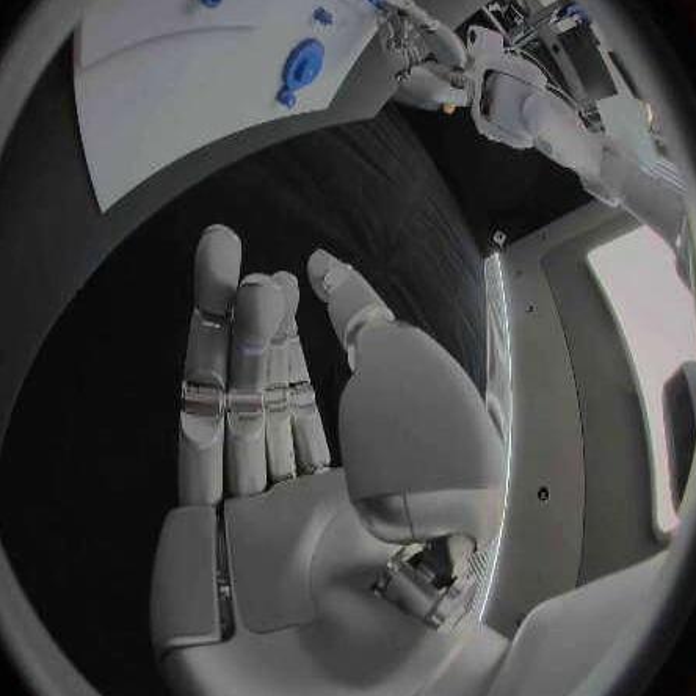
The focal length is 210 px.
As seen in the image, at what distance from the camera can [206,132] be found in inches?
5.89

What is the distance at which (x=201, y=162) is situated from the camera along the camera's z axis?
0.599ft

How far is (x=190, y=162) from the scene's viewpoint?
0.548 ft

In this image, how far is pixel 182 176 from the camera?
172mm
